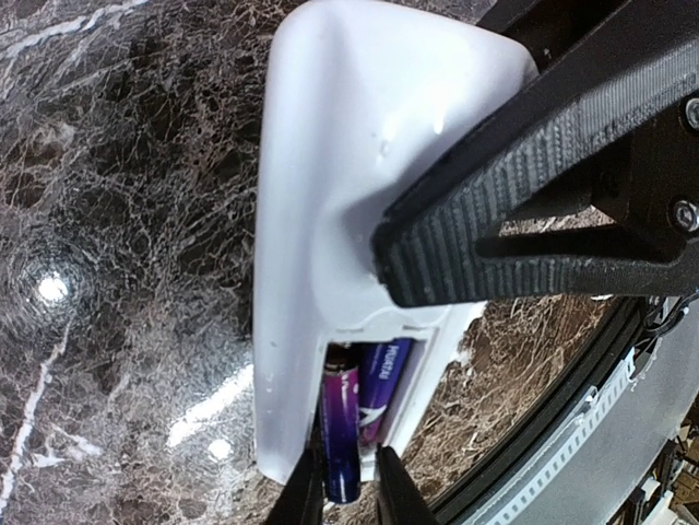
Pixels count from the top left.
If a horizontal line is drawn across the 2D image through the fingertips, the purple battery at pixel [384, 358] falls above it.
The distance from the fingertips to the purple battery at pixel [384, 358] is 4 cm.
